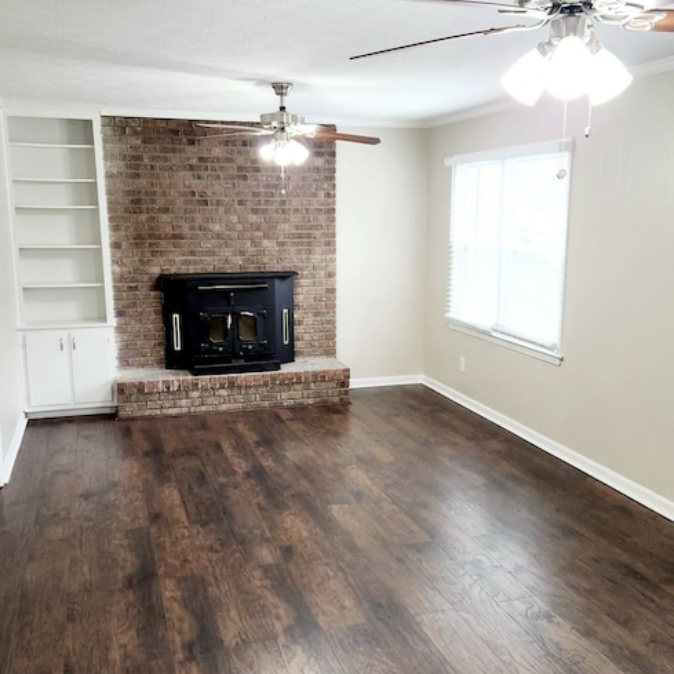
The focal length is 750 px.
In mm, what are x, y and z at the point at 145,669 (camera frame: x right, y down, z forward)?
(-673, 1167, 2603)

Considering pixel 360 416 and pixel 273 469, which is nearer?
pixel 273 469

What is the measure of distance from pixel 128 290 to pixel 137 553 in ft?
9.89

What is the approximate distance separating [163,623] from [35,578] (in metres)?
0.74

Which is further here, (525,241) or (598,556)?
(525,241)

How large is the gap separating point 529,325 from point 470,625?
2.72 m

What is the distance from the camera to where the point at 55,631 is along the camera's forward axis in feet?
9.30

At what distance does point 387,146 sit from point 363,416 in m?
2.42

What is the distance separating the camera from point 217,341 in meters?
6.12

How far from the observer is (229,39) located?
10.8 feet

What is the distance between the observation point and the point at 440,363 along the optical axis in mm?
6604

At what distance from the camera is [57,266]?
598 centimetres

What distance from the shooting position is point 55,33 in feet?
10.6

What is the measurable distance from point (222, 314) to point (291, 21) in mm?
3367

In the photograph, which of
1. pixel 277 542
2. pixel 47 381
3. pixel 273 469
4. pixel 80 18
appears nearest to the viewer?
pixel 80 18

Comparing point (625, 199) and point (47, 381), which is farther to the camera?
point (47, 381)

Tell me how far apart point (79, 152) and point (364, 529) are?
388 cm

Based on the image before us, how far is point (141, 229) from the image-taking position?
603cm

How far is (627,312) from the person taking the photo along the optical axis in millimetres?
4125

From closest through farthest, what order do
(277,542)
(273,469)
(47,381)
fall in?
(277,542), (273,469), (47,381)

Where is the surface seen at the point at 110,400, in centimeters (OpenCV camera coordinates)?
(-178, 50, 590)

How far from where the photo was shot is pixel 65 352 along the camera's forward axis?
577 cm

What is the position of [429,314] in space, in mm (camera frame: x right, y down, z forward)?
(841, -199, 6801)
